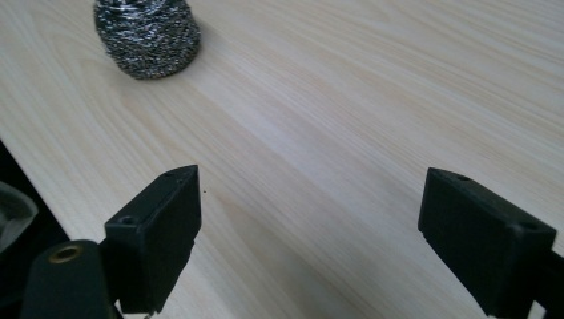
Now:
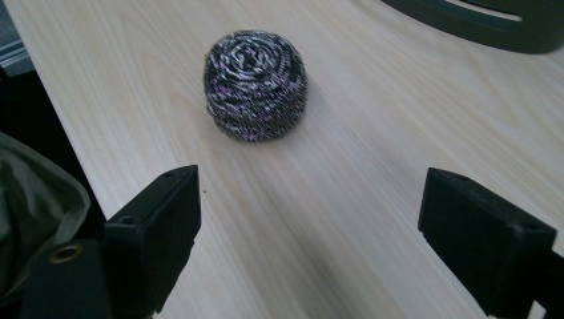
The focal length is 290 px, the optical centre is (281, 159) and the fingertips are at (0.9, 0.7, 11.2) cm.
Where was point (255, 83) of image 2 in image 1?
[136, 11]
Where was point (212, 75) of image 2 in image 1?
[98, 13]
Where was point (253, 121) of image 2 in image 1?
[144, 47]
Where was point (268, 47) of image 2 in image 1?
out of view
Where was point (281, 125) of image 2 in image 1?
[174, 52]
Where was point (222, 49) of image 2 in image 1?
out of view
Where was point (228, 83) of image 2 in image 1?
[113, 16]
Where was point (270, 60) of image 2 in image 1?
out of view
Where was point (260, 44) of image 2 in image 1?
out of view
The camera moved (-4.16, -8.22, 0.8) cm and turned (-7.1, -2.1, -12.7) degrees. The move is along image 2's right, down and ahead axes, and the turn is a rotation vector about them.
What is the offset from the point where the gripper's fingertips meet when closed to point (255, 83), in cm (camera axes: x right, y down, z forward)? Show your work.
Match in image 1: (136, 11)
Lens distortion: small
With the camera's turn undone = (136, 11) rotated by (7.1, 2.1, 12.7) degrees = (180, -65)
Disparity in y = -65 - 83 = -148 px
Pixels from centre = -65 - 159 = -224 px
Depth = (focal length · move down - pixels from centre · move ahead) / disparity = (290 · (-8.22) - (-224) · 0.8) / (-148) = (-2383.8 - (-179.2)) / (-148) = -2204.6 / (-148) = 14.9 cm
Right of the camera = (x - centre x) · depth / focal length = (255 - 281) · 14.9 / 290 = -1.3 cm
Down from the camera = (y - centre y) · depth / focal length = (83 - 159) · 14.9 / 290 = -3.9 cm
From the fingertips = (right, down, depth) - fingertips = (-1.3, -3.9, 14.9) - (0.9, 0.7, 11.2) = (-2.2, -4.6, 3.7) cm
Would closing now pinch that exact spot? no
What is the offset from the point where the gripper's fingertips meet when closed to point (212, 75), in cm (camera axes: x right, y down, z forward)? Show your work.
Match in image 1: (98, 13)
Lens distortion: small
With the camera's turn undone = (98, 13) rotated by (7.1, 2.1, 12.7) degrees = (141, -70)
Disparity in y = -70 - 75 = -145 px
Pixels from centre = -70 - 159 = -229 px
Depth = (focal length · move down - pixels from centre · move ahead) / disparity = (290 · (-8.22) - (-229) · 0.8) / (-145) = (-2383.8 - (-183.2)) / (-145) = -2200.6 / (-145) = 15.2 cm
Right of the camera = (x - centre x) · depth / focal length = (212 - 281) · 15.2 / 290 = -3.6 cm
Down from the camera = (y - centre y) · depth / focal length = (75 - 159) · 15.2 / 290 = -4.4 cm
From the fingertips = (right, down, depth) - fingertips = (-3.6, -4.4, 15.2) - (0.9, 0.7, 11.2) = (-4.5, -5.1, 4.0) cm
Would closing now pinch that exact spot? no
